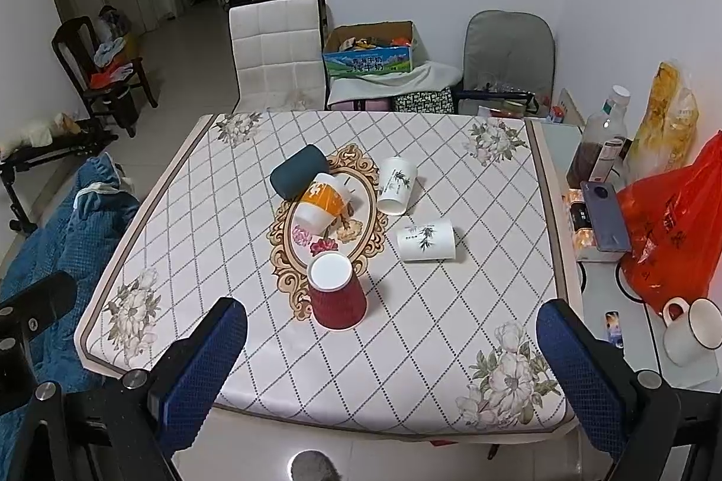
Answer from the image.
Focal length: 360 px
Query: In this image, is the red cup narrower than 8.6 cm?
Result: Yes.
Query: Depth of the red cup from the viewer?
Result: 45.8 cm.
